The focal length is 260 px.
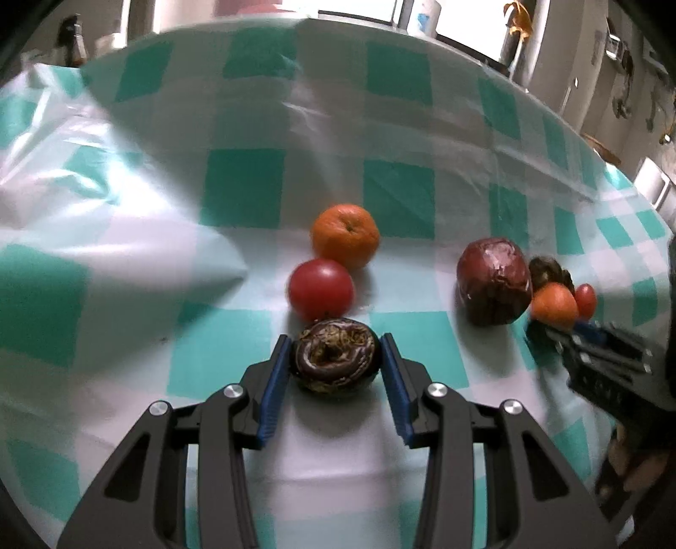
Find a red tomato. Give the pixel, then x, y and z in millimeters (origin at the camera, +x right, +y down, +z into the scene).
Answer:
(320,289), at (-7, 6, 133)

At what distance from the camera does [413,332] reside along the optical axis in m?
0.156

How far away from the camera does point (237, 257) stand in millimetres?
162

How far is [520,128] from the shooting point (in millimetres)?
191

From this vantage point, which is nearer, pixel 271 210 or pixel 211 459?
pixel 211 459

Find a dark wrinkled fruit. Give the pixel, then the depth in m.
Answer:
(336, 361), 0.107 m

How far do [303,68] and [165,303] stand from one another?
0.190 meters

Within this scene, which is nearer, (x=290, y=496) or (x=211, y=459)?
(x=211, y=459)

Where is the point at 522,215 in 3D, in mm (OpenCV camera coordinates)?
(188, -61, 205)

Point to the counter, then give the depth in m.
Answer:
(310,485), 0.091 m

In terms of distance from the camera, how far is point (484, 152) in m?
0.190

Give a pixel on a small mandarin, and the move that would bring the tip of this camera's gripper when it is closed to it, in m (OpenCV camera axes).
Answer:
[345,235], offset (0.006, -0.059, 0.019)

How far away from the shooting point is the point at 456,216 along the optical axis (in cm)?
19.4

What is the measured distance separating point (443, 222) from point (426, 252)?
3.0 centimetres

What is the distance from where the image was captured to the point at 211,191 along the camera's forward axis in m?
0.162

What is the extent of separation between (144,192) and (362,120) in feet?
0.546

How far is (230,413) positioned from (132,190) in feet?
0.530

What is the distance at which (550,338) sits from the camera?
5.52 inches

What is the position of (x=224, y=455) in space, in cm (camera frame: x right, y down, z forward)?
(-2.6, 4.3, 4.7)

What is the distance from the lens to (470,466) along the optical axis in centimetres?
4.3

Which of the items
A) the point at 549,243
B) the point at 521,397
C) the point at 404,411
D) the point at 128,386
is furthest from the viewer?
the point at 549,243
